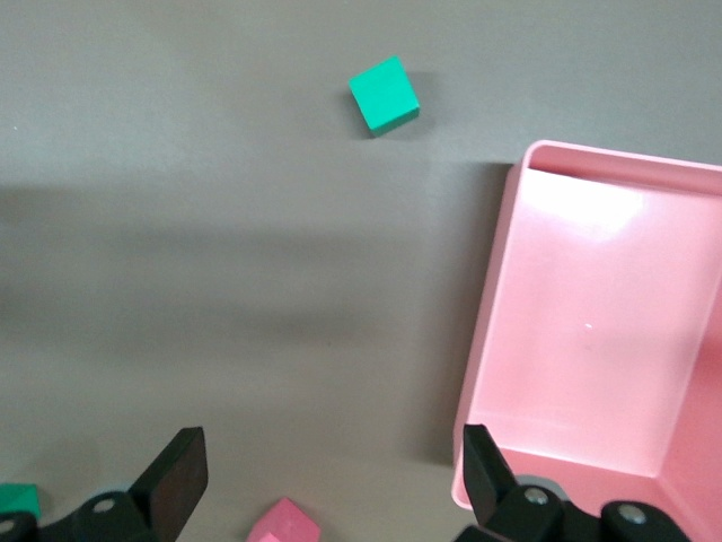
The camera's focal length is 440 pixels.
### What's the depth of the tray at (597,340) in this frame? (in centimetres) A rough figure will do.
around 44 centimetres

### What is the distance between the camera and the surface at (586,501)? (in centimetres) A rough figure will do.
around 41 centimetres

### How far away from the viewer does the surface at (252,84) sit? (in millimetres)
around 444 millimetres

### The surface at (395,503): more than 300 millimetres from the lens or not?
yes

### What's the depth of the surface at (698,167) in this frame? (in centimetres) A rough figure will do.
around 32 centimetres

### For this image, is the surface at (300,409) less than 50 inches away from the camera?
yes

